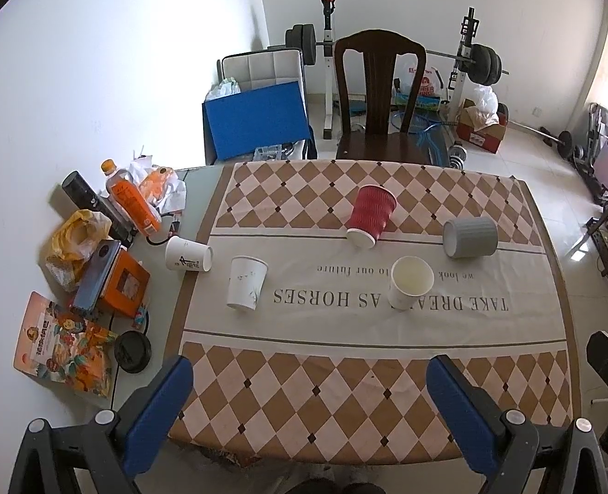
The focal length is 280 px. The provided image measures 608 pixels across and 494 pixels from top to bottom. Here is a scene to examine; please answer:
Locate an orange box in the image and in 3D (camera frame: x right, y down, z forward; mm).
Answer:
(121, 284), at (-381, 69, 500)

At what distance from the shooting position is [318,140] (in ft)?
6.54

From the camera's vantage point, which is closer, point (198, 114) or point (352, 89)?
point (198, 114)

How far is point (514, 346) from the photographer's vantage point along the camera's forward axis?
1.413ft

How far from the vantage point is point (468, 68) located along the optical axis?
4.976 feet

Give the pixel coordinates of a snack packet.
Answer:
[61,344]

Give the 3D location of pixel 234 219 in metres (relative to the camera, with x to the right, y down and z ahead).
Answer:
(-0.166, -0.068, 0.665)

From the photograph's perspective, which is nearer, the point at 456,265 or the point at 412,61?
the point at 456,265

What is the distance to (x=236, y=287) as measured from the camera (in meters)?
0.50

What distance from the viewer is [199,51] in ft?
3.20

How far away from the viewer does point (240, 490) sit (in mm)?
755

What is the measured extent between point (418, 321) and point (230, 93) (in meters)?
1.22

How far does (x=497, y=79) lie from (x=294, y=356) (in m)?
2.19

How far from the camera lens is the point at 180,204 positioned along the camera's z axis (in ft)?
2.34

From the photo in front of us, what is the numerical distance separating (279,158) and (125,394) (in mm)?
1061

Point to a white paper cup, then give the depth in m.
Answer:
(409, 281), 0.457 m

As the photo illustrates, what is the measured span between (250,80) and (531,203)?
1.31 m

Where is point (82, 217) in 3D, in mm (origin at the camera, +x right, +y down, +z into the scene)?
(-478, -77, 477)

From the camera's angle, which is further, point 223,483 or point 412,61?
point 412,61

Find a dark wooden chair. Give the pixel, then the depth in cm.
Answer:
(377, 99), 120.0 cm

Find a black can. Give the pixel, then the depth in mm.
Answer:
(84,194), 488 mm

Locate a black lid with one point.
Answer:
(133,352)

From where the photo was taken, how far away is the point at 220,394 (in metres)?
0.45
